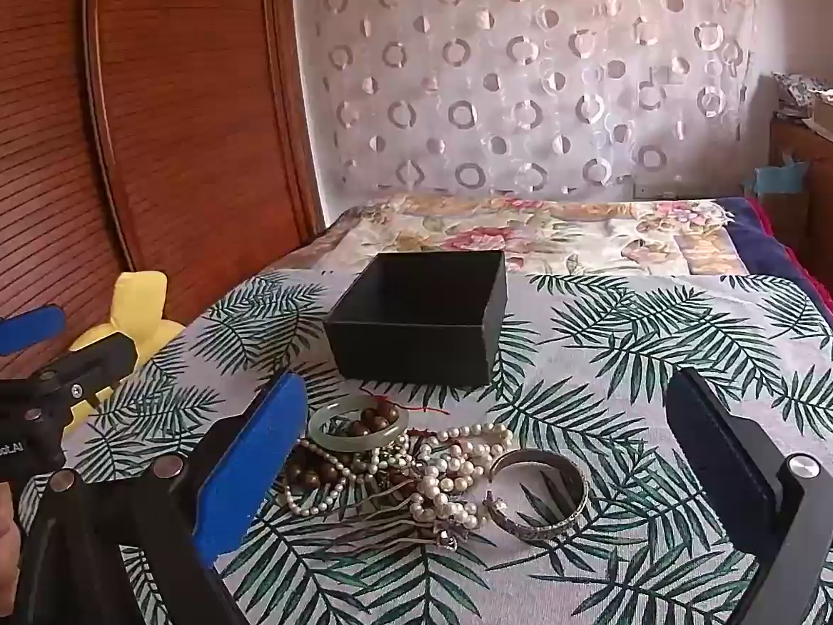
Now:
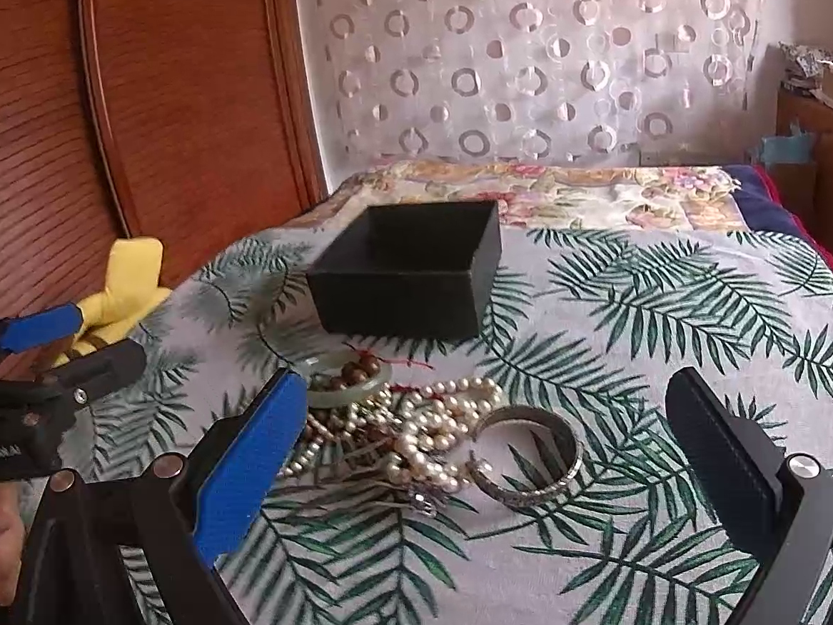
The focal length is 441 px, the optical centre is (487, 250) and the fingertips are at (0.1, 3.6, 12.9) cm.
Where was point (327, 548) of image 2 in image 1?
[357, 581]
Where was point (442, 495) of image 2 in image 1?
[463, 531]
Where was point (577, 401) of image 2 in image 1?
[582, 443]
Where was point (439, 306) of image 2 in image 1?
[451, 355]
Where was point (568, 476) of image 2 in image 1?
[576, 512]
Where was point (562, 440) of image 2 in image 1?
[569, 480]
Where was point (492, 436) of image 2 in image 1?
[506, 477]
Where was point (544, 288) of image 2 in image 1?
[549, 335]
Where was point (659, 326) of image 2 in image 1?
[657, 371]
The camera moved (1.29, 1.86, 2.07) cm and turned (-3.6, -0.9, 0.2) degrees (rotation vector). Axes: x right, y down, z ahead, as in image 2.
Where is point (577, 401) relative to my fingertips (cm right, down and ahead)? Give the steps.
Same point in image 1: (582, 443)
Lens distortion: too large to triangulate
Depth by eye ~ 24.8 cm
Right of the camera ~ 5.3 cm
Down from the camera ~ 8.9 cm
Offset = (right, down, depth) - fingertips = (5.3, 8.9, 24.8) - (0.1, 3.6, 12.9) = (5.2, 5.3, 11.9) cm
Would closing now pinch that exact spot? no
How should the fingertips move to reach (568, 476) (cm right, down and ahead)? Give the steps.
Same point in image 1: (576, 512)
Lens distortion: too large to triangulate
Depth by eye ~ 18.8 cm
Right of the camera ~ 3.8 cm
Down from the camera ~ 10.8 cm
Offset = (right, down, depth) - fingertips = (3.8, 10.8, 18.8) - (0.1, 3.6, 12.9) = (3.7, 7.2, 5.9) cm
Would closing now pinch that exact spot? no
